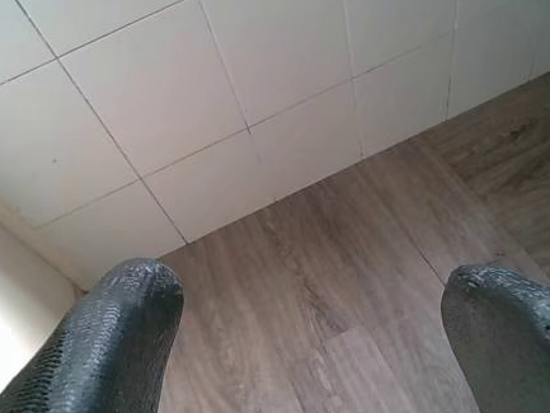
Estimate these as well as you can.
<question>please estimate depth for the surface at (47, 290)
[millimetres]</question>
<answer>824 mm.</answer>
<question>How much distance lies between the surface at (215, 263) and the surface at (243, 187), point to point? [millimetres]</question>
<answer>151 mm.</answer>
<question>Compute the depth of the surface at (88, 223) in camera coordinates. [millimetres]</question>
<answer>860 mm.</answer>
